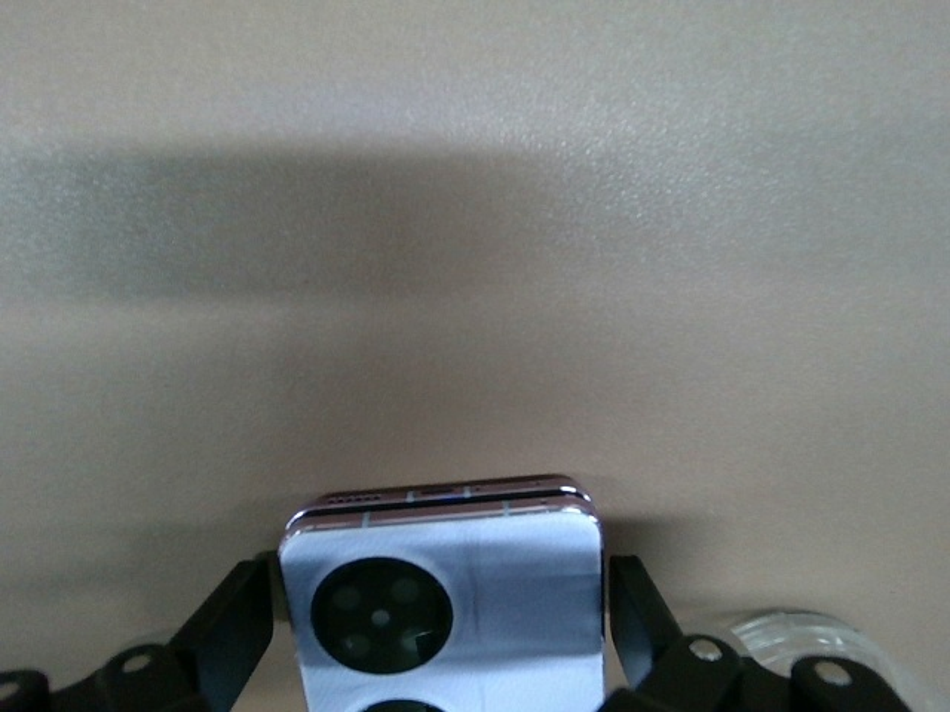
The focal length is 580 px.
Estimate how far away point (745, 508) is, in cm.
14.5
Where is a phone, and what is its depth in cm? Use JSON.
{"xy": [440, 597], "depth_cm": 13.5}
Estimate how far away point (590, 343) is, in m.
0.132
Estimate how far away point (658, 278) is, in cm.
12.9
